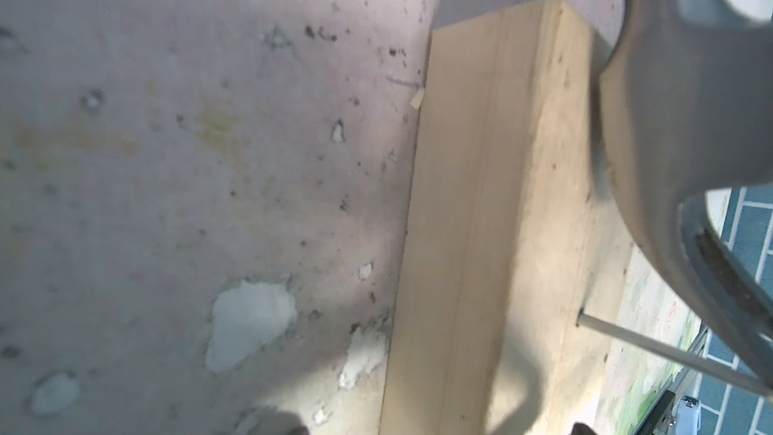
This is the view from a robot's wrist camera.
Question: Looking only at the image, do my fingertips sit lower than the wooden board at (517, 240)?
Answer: Yes.

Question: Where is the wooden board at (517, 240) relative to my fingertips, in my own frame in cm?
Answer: 1.7 cm to the right / 5.2 cm up / 0.6 cm forward.

